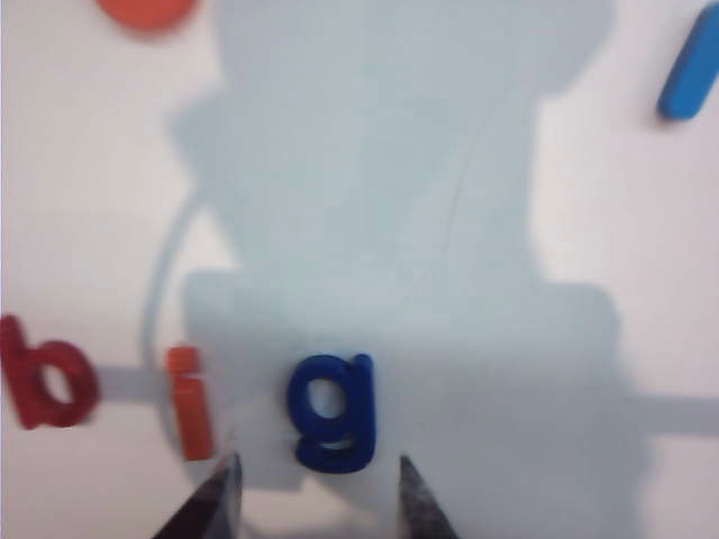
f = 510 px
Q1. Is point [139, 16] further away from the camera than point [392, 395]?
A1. no

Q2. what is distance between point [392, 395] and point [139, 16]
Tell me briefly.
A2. That's roughly 10.5 cm.

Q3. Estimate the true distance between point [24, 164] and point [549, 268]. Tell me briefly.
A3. roughly 12.8 cm

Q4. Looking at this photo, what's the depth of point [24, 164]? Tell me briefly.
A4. About 12.3 cm.

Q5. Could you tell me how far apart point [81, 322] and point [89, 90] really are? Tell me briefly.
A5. Around 5.9 cm.

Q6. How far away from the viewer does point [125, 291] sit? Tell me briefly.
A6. Looks like 13.1 cm.

